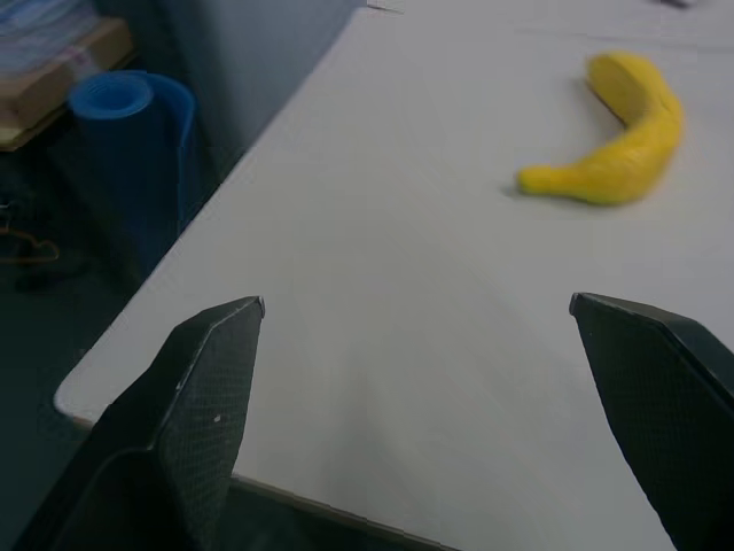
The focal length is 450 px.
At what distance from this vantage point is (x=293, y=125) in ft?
0.981

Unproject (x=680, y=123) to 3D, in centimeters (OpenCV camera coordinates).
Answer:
(17.0, -8.3, 24.1)

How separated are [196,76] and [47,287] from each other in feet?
1.687

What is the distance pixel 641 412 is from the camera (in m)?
0.077

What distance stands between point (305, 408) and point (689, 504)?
0.128 metres

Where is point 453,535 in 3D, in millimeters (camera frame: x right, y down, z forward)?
(28, 82, 142)

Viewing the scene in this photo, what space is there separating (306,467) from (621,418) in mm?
109

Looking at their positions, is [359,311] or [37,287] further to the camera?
[37,287]

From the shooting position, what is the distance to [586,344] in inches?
3.91

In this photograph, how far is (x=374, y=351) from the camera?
185mm

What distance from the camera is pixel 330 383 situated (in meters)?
0.176

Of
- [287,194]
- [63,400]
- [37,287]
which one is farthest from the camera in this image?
[37,287]

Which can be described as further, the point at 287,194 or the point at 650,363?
the point at 287,194

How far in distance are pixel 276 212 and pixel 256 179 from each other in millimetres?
33

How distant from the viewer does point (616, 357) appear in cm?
8.6

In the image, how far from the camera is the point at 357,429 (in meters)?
0.165

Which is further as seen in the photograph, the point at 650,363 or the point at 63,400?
the point at 63,400

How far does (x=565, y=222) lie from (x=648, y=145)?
5.6cm

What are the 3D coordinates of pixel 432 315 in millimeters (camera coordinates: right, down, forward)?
(29, 16, 197)

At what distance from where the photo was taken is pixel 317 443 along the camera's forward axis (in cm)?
16.2

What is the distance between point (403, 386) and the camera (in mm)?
175

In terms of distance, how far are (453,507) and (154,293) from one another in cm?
15.9

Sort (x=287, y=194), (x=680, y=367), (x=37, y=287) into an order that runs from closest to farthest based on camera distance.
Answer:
(x=680, y=367) < (x=287, y=194) < (x=37, y=287)
